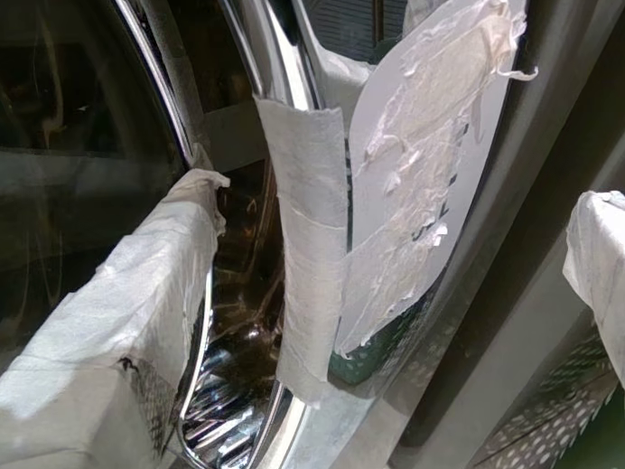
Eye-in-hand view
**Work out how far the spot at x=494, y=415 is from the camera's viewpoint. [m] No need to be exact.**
0.48 meters

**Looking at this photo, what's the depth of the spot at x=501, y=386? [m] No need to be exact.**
0.43 meters

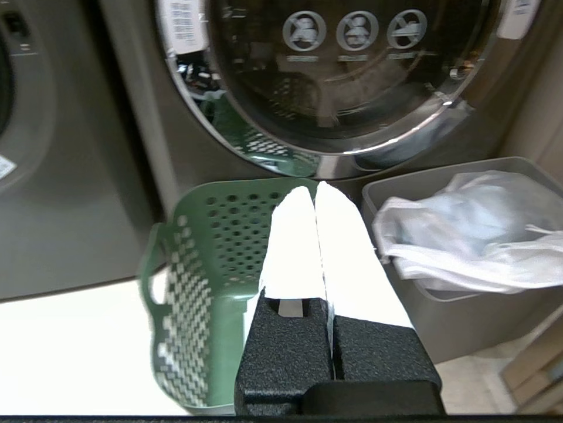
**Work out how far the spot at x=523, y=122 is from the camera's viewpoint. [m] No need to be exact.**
0.72 meters

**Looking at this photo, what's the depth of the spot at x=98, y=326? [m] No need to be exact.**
0.82 meters

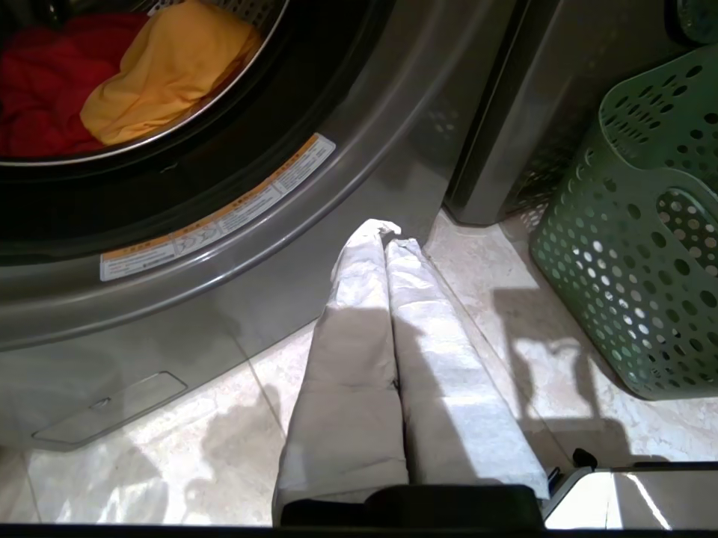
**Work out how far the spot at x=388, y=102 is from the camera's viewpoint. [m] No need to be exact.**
0.45 meters

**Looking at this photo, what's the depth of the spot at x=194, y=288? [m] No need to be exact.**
0.46 meters

